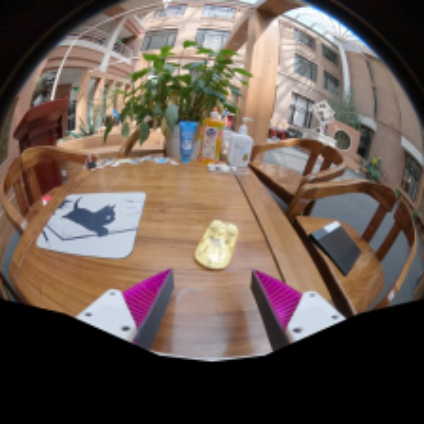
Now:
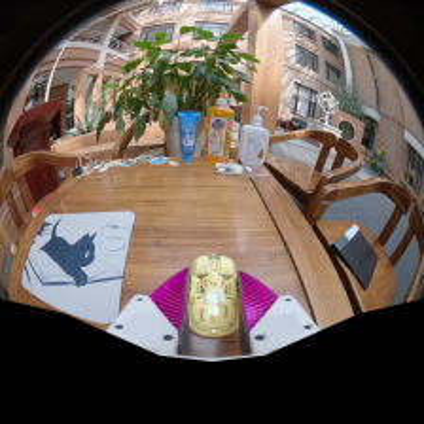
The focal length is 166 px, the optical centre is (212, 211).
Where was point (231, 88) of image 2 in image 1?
[225, 101]
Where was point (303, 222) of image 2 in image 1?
[274, 205]
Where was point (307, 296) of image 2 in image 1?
[271, 249]
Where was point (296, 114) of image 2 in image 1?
[292, 124]
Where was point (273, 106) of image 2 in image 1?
[266, 117]
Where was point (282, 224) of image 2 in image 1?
[256, 204]
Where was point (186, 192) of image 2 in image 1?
[184, 182]
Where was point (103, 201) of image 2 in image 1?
[118, 186]
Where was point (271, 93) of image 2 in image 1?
[264, 104]
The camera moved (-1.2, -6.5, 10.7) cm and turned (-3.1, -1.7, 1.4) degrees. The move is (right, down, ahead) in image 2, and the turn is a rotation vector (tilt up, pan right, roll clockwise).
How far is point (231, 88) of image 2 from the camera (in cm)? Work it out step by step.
In image 1: (225, 101)
Lens distortion: too large to triangulate
Depth by eye ~ 58.1 cm
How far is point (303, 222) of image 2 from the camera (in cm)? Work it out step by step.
In image 1: (274, 205)
Lens distortion: too large to triangulate
Depth by eye ~ 30.2 cm
